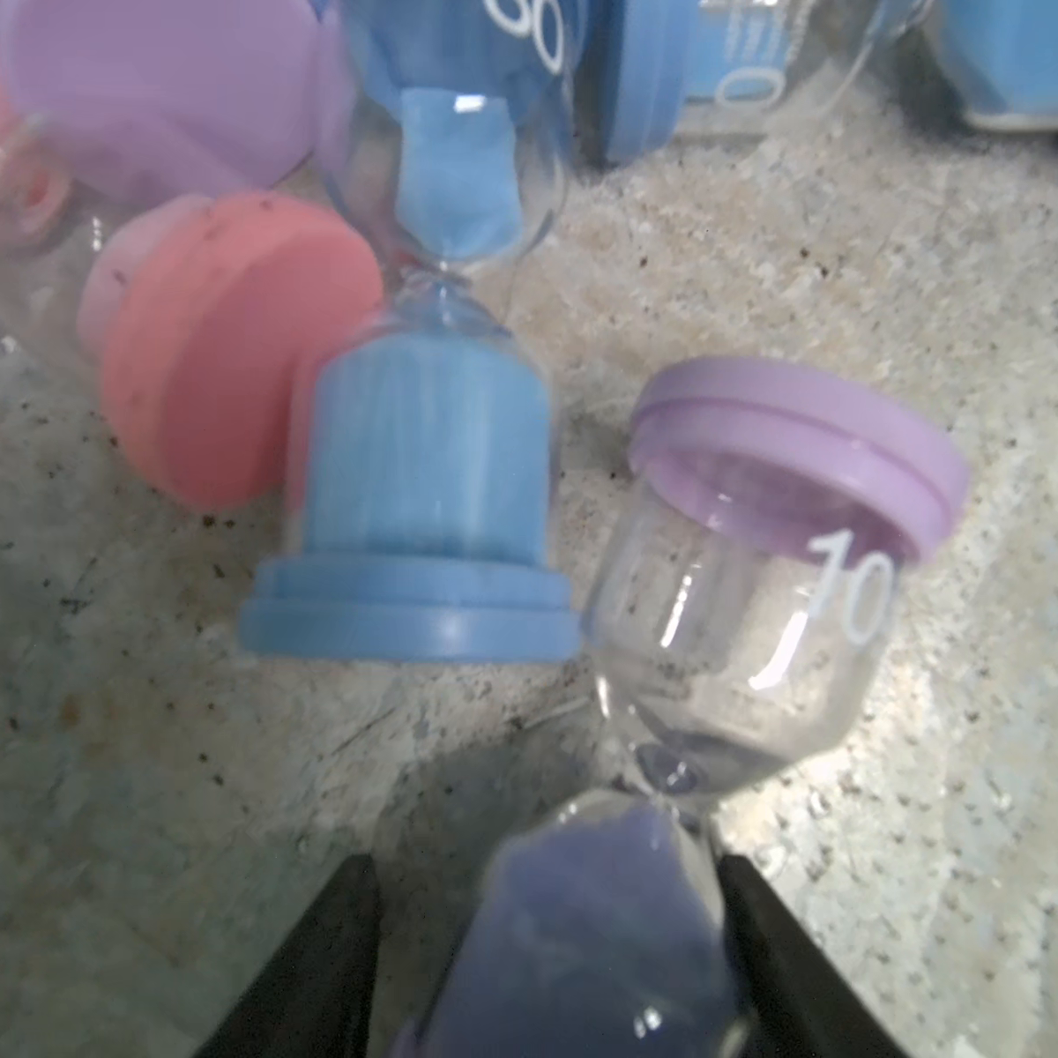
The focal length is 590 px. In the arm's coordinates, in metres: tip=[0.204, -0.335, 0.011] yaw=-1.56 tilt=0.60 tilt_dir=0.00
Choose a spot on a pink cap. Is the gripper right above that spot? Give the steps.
Pink cap: at (252, 292)
Spot straight below the gripper: (544, 861)
Error right in the image ≈ -0.034 m
Error up in the image ≈ 0.075 m
Image right, in the arm's axes = (cos(yaw), sin(yaw)) = (cos(-1.56), sin(-1.56)) = (0.011, -1.000)
Image up, in the arm's axes = (-sin(yaw), cos(yaw)) = (1.000, 0.011)
Move = error right × image right + error up × image up = -0.034 × (0.011, -1.000) + 0.075 × (1.000, 0.011) = (0.075, 0.035) m
Target = tip + move = (0.204, -0.335) + (0.075, 0.035) = (0.279, -0.300) m
Distance to move = √(0.075² + 0.035²) = 0.083 m
Lined up (within 0.02 m)? 0.083 ≥ 0.02, so no
